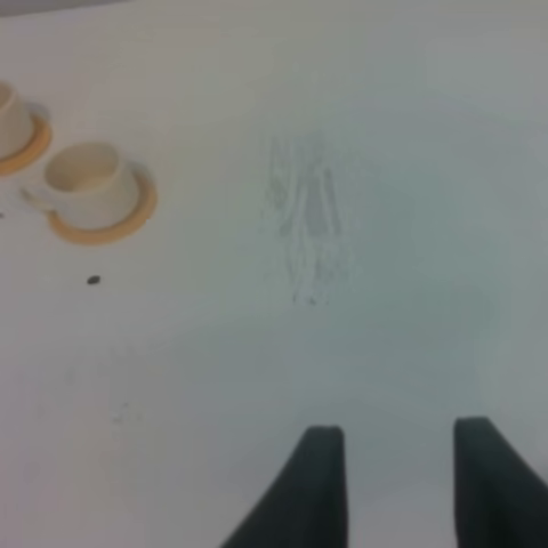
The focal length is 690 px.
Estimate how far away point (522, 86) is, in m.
0.569
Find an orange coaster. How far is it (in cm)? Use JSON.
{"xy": [103, 236], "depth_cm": 47.0}
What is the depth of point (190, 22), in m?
0.643
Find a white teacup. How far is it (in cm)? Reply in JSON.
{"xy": [97, 170], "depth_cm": 48.0}
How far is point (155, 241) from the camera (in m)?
0.473
